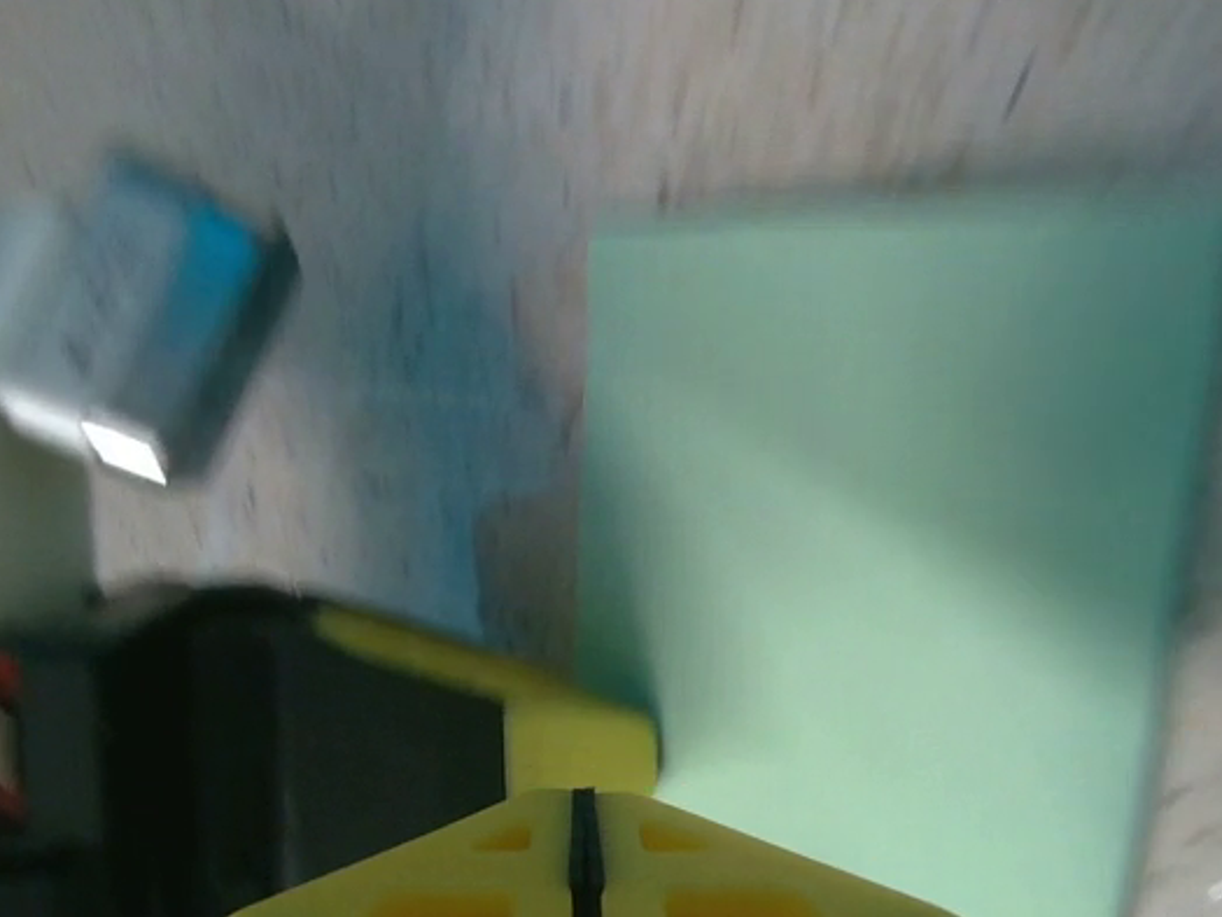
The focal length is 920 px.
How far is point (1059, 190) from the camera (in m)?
0.107
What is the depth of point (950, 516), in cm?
12.1
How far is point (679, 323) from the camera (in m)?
0.147
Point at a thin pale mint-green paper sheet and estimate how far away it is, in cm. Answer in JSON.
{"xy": [892, 430], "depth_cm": 12.5}
